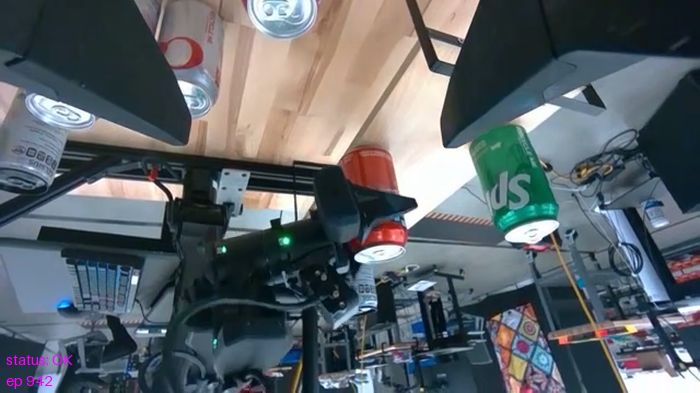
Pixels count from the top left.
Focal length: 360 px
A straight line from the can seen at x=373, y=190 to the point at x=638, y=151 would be 286.4 centimeters long.
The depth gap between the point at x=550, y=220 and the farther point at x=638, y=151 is 206.7 centimeters.
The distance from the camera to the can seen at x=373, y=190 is 35.5 centimeters.
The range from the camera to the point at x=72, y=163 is 57.2 centimeters.
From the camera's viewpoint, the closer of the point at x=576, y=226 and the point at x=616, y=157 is the point at x=616, y=157.
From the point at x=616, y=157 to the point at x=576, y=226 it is 132.9 centimeters.
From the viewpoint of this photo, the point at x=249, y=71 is 47.7 centimeters away.
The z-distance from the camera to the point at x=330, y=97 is 53.7 centimeters.
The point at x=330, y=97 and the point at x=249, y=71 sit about 12.4 centimeters from each other.
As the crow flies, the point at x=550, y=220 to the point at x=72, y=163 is 68.9 centimeters.
